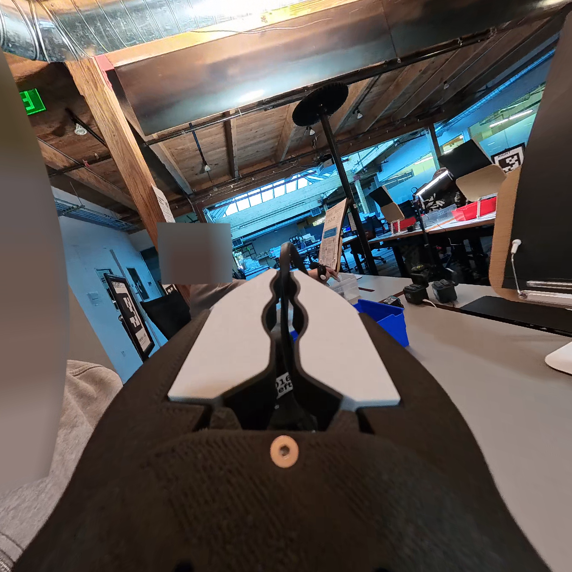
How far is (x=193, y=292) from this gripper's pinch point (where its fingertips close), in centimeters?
87.7

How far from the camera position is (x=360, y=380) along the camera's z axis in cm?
7.0

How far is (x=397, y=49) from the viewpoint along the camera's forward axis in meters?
2.297

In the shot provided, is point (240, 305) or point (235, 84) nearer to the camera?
point (240, 305)

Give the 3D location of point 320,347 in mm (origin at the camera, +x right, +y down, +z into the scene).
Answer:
(12, 21, 81)

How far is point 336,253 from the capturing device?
1413mm

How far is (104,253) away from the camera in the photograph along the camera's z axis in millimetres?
4604

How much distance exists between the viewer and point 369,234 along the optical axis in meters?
4.679

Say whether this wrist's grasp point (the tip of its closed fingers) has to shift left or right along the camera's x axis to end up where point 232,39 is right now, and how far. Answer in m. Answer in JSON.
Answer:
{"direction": "left", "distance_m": 0.450}

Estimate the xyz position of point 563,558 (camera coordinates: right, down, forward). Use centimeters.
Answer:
(24.9, 24.5, 21.5)

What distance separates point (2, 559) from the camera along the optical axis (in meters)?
0.168

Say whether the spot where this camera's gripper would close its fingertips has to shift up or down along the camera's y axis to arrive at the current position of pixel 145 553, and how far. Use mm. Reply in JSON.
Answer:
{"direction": "down", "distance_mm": 49}

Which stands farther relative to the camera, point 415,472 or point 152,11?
point 152,11

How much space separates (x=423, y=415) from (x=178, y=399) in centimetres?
6.4

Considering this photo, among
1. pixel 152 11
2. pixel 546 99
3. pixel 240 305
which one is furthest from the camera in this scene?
pixel 152 11

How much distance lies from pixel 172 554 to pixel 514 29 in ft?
25.444

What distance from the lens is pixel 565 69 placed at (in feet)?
1.200

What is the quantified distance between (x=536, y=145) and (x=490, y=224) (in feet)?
6.044

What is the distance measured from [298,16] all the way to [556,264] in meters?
2.917

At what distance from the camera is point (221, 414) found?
0.198 ft

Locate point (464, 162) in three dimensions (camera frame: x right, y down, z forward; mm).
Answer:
(1286, -888, 1730)

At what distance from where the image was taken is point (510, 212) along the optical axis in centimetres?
41.8

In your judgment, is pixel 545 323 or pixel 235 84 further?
pixel 235 84

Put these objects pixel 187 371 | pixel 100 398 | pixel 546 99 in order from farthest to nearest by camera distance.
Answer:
pixel 546 99 → pixel 100 398 → pixel 187 371

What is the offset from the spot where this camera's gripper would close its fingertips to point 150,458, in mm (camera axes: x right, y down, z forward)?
(-27, 42, -97)

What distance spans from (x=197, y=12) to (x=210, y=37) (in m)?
0.527

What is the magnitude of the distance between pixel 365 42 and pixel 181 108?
1809 mm
